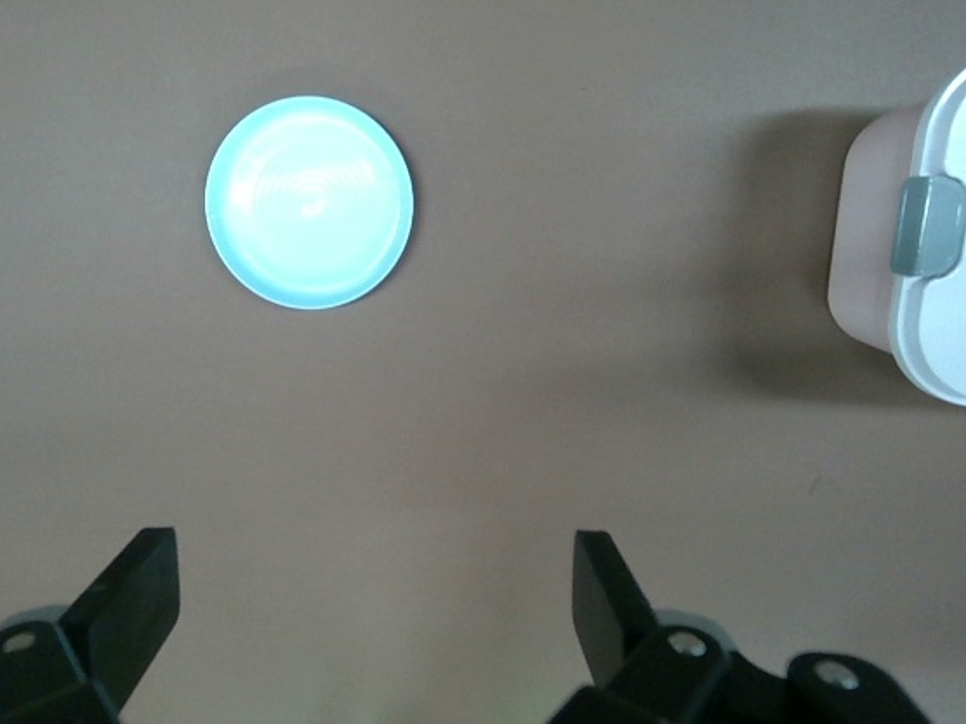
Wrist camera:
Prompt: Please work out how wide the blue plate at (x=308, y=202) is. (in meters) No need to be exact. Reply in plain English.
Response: The span of the blue plate at (x=308, y=202) from edge to edge is 0.19 meters.

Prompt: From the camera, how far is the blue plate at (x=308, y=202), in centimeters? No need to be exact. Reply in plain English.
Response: The distance between the lens and the blue plate at (x=308, y=202) is 60 centimeters.

